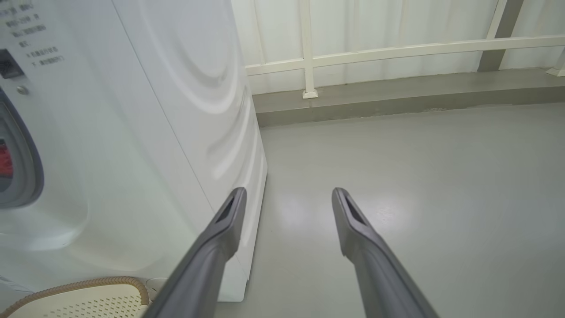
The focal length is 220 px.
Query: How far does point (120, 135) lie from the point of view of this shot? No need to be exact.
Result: 0.19 m
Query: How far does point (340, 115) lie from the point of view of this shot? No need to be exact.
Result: 1.02 m
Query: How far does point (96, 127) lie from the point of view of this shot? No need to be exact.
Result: 0.18 m
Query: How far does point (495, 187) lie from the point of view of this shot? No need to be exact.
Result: 0.58 m
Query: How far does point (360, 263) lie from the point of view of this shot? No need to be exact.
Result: 0.08 m
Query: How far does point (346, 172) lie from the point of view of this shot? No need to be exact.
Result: 0.73 m
